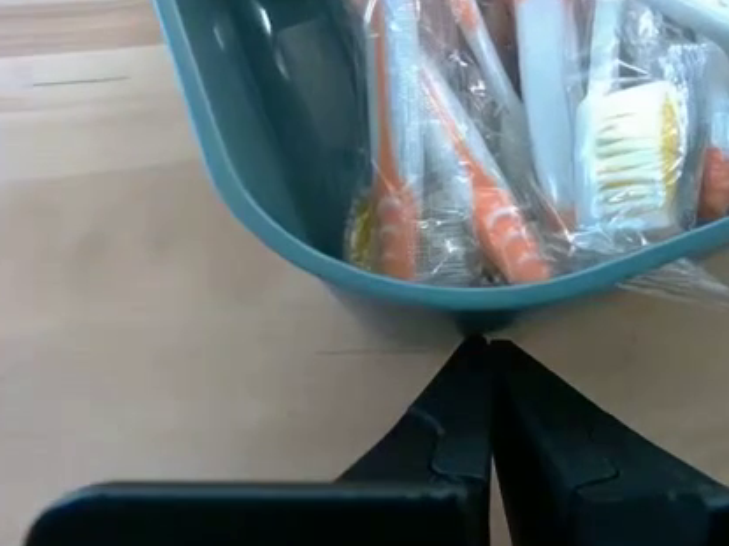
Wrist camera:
Need depth of the spot at pixel (x=234, y=336) from the camera. Measure in mm. Just the number.
144
Taking the spot at pixel (x=603, y=88) as the reference, how far behind it is the spot at pixel (x=32, y=218) in depth? Measure in mm. Just the number.
47
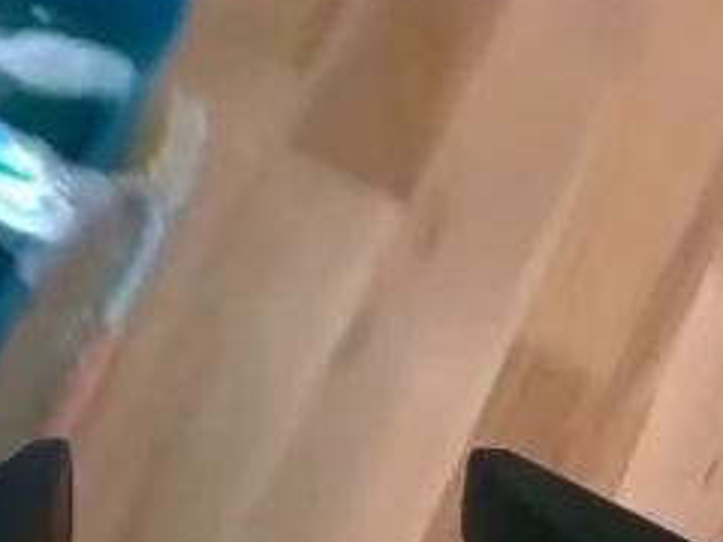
Need depth of the spot at pixel (x=402, y=242) from the camera. Measure in mm. Just the number.
285
